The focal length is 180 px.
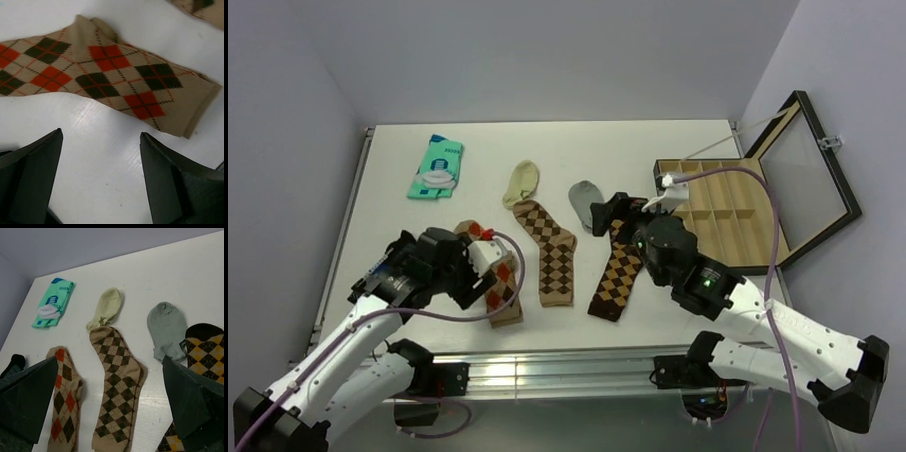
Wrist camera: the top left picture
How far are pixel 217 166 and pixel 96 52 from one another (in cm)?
20.4

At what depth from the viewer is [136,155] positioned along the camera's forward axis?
24.5 cm

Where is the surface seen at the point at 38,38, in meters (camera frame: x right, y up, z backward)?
(-0.093, 0.093, -0.228)

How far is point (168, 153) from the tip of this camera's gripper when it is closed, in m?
0.06

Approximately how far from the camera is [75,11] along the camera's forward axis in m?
0.23

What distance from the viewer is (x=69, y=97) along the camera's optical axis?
0.811ft

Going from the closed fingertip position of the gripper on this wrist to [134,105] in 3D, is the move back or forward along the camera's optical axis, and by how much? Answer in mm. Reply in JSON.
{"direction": "forward", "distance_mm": 77}

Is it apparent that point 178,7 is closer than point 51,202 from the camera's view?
Yes

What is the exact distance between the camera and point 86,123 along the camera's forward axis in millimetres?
249

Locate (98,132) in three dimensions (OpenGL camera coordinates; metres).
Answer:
(-0.018, -0.028, -0.249)

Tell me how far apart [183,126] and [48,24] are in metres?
0.21

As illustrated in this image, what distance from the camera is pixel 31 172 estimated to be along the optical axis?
0.294ft

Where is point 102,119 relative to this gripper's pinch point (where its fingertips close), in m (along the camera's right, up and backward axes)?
(-0.003, 0.008, -0.095)

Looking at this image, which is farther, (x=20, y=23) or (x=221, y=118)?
(x=20, y=23)

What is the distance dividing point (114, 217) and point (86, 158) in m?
0.10

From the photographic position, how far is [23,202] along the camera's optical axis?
0.268 ft

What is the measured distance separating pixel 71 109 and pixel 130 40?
0.12 m

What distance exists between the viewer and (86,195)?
26.9 centimetres

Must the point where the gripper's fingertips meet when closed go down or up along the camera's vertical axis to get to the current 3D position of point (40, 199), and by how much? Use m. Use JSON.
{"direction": "down", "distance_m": 0.031}

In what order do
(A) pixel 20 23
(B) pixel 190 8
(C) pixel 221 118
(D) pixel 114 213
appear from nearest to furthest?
(B) pixel 190 8 < (C) pixel 221 118 < (A) pixel 20 23 < (D) pixel 114 213

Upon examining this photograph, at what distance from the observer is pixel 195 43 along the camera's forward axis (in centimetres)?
20.9

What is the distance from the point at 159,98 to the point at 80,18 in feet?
0.42

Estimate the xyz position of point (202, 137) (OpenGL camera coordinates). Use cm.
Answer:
(11.1, -3.2, -22.5)

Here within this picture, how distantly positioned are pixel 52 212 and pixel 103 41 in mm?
267

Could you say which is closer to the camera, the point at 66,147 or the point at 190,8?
the point at 190,8

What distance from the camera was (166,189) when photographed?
8.1 centimetres

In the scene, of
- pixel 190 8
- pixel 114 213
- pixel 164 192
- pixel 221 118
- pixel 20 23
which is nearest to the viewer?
pixel 164 192
